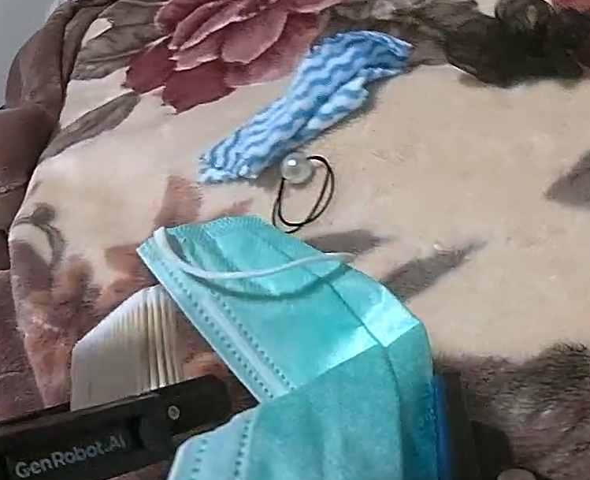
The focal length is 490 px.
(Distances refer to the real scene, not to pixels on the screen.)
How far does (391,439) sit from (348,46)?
346 mm

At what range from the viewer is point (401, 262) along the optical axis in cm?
29.6

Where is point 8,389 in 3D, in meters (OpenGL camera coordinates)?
(-0.303, -0.141, -0.418)

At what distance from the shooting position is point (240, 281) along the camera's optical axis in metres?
0.160

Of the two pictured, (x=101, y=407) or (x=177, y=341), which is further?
(x=177, y=341)

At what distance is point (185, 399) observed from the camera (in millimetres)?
168

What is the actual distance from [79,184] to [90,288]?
0.203 m

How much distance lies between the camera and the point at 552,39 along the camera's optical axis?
0.874 feet

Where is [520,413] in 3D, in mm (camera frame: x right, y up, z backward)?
(101, -80, -195)

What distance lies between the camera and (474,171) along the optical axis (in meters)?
0.294

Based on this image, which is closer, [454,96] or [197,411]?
[197,411]

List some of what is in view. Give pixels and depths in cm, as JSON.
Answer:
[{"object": "teal face mask", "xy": [326, 401], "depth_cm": 10.0}, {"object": "dark hairpiece", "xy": [523, 39], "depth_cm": 28.2}]

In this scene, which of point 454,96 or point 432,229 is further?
point 454,96

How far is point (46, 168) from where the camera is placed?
2.105 feet

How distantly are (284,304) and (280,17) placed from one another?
59.8 centimetres

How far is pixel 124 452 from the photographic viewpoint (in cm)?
12.7

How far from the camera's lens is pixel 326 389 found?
0.342 feet

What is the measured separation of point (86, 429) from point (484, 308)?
0.203 meters
